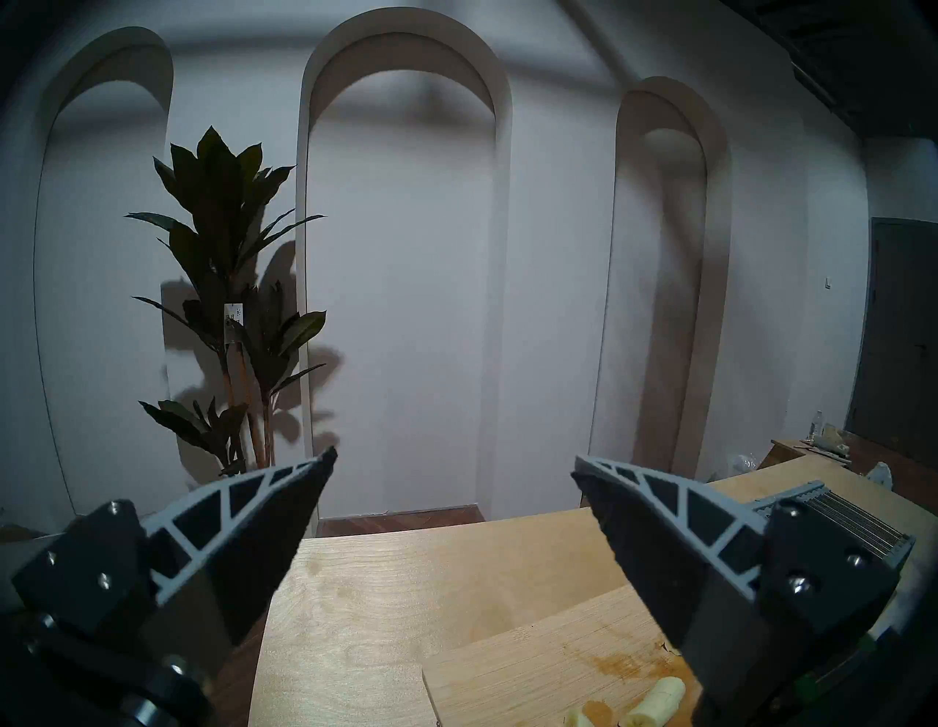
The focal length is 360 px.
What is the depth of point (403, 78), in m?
1.366
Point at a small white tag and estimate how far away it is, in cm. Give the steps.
Pixel: (232, 309)
Opposite edges: (233, 303), (233, 342)
Span in pixels = 342 - 303 = 39 px
Physical span ≈ 12.4 cm
Distance from the camera = focal length × physical span / span in pixels = 360 × 12.4 / 39 = 114.5 cm
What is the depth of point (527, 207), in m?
1.417
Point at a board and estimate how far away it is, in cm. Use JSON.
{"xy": [597, 654], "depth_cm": 30.5}
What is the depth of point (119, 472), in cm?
135.5
